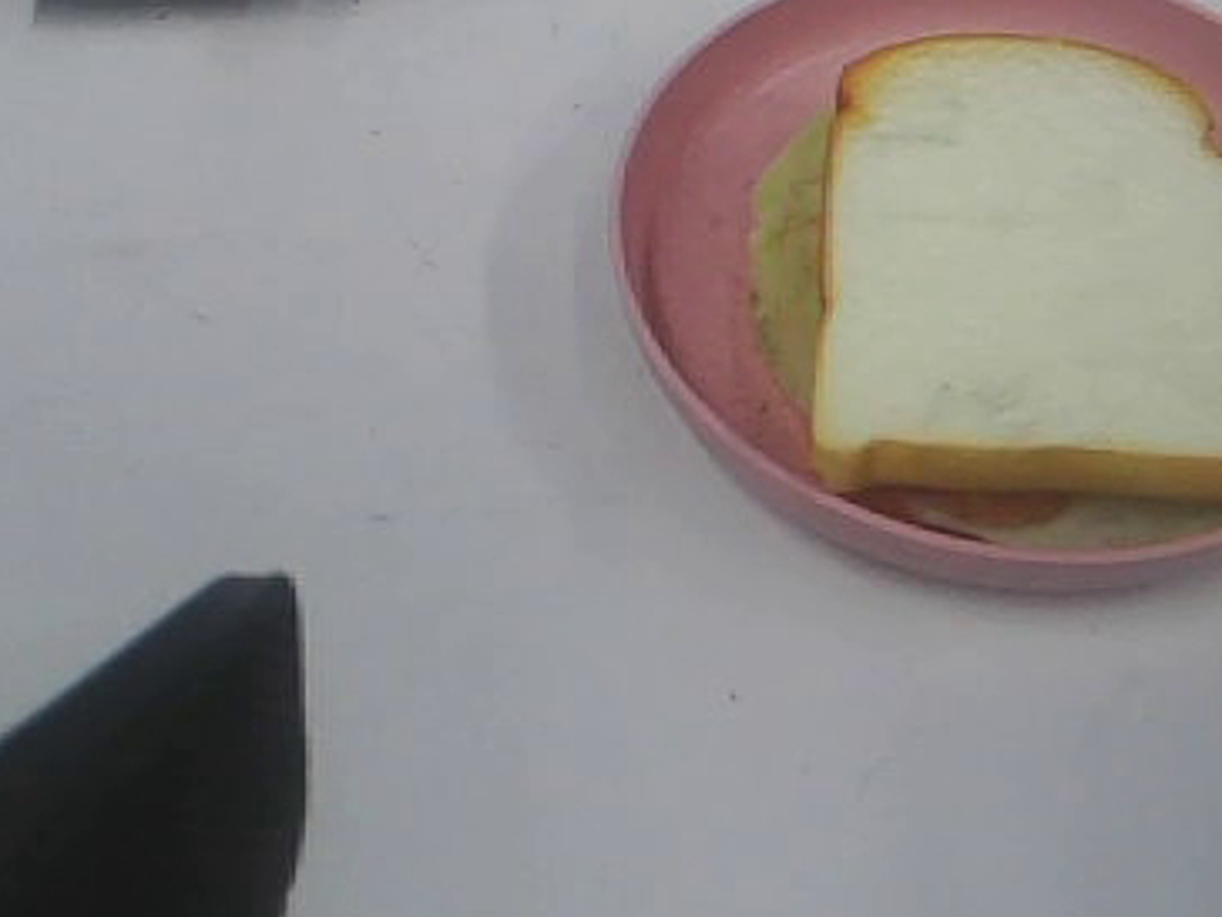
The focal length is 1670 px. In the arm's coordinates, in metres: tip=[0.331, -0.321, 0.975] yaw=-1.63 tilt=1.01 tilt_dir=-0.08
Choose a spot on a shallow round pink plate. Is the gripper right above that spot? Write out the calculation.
Shallow round pink plate: at (686, 300)
Spot straight below the gripper: below the image
Error right in the image ≈ -0.011 m
Error up in the image ≈ 0.211 m
Image right, in the arm's axes = (cos(yaw), sin(yaw)) = (cos(-1.63), sin(-1.63)) = (-0.059, -0.998)
Image up, in the arm's axes = (-sin(yaw), cos(yaw)) = (0.998, -0.059)
Move = error right × image right + error up × image up = -0.011 × (-0.059, -0.998) + 0.211 × (0.998, -0.059) = (0.211, -0.001) m
Target = tip + move = (0.331, -0.321) + (0.211, -0.001) = (0.542, -0.322) m
Distance to move = √(0.211² + (-0.001)²) = 0.211 m
Lined up (within 0.02 m)? 0.211 ≥ 0.02, so no
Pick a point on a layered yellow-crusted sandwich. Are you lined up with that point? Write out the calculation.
Layered yellow-crusted sandwich: at (1062, 273)
Spot straight below the gripper: below the image
Error right in the image ≈ 0.078 m
Error up in the image ≈ 0.188 m
Image right, in the arm's axes = (cos(yaw), sin(yaw)) = (cos(-1.63), sin(-1.63)) = (-0.059, -0.998)
Image up, in the arm's axes = (-sin(yaw), cos(yaw)) = (0.998, -0.059)
Move = error right × image right + error up × image up = 0.078 × (-0.059, -0.998) + 0.188 × (0.998, -0.059) = (0.183, -0.089) m
Target = tip + move = (0.331, -0.321) + (0.183, -0.089) = (0.514, -0.410) m
Distance to move = √(0.183² + (-0.089)²) = 0.203 m
Lined up (within 0.02 m)? 0.203 ≥ 0.02, so no
